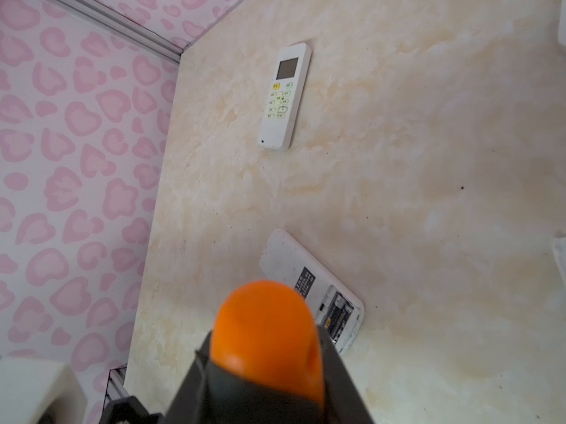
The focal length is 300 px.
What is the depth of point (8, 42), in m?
0.602
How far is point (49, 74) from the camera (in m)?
0.642
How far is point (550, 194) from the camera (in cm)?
19.3
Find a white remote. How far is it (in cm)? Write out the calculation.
Pixel: (291, 65)
Endpoints: (271, 149), (296, 44)
Apparent size = √((296 − 271)² + (149 − 44)²) = 108 px
Physical size ≈ 13.3 cm
Distance from the camera = focal length × physical size ÷ apparent size = 300 × 13.3 ÷ 108 = 36.9 cm
